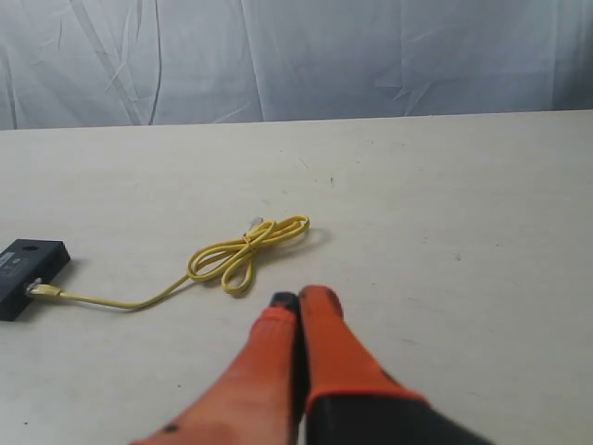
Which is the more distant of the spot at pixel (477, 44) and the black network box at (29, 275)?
Between the spot at pixel (477, 44) and the black network box at (29, 275), the one lying at greater depth is the spot at pixel (477, 44).
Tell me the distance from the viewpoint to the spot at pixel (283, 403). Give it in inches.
The range from the camera to the spot at pixel (283, 403) is 2.7 in.
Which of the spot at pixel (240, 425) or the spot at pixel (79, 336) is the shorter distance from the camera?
Of the spot at pixel (240, 425) and the spot at pixel (79, 336), the camera is closer to the spot at pixel (240, 425).
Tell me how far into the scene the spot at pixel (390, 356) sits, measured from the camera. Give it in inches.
The estimated depth of the spot at pixel (390, 356) from the camera is 12.5 in.
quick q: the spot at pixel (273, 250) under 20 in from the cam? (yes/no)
yes
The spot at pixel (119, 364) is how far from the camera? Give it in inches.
The depth of the spot at pixel (119, 364) is 13.4 in.
